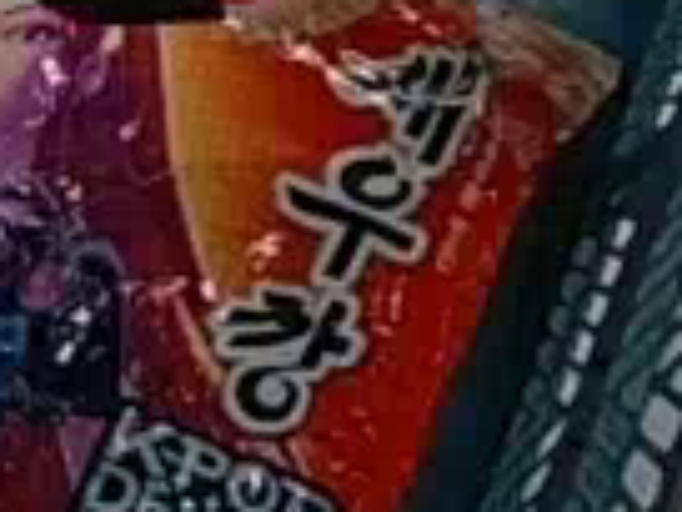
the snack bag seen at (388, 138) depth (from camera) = 27.4 centimeters
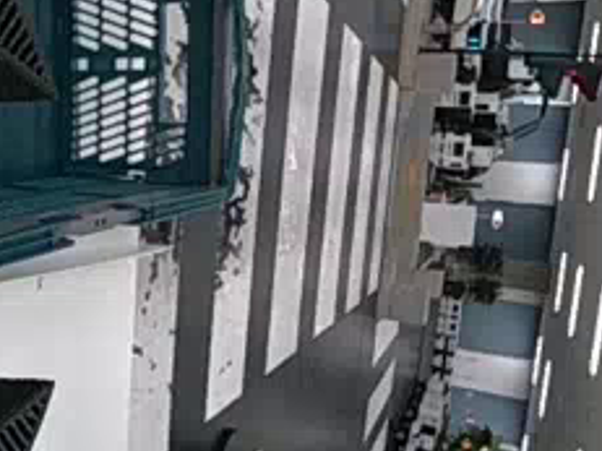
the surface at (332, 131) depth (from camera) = 394.0 centimeters
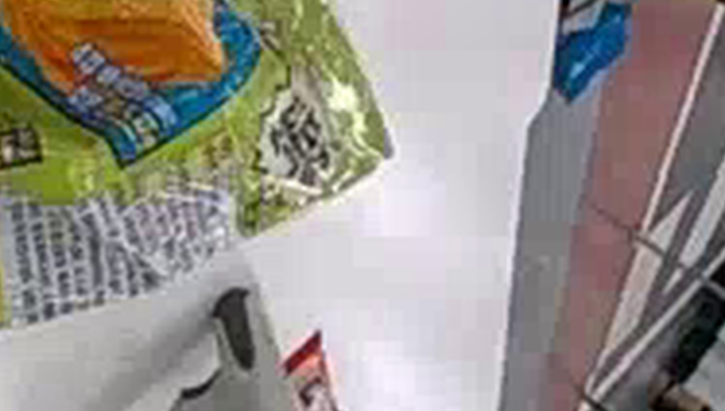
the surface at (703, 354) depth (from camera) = 1100.1 centimeters
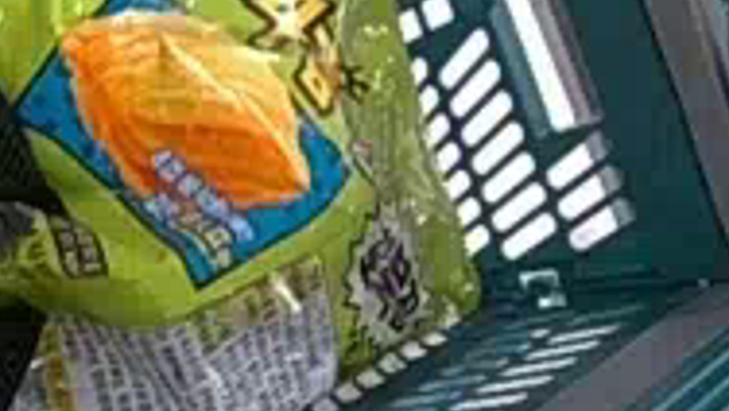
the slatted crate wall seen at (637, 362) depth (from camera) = 18.3 centimeters
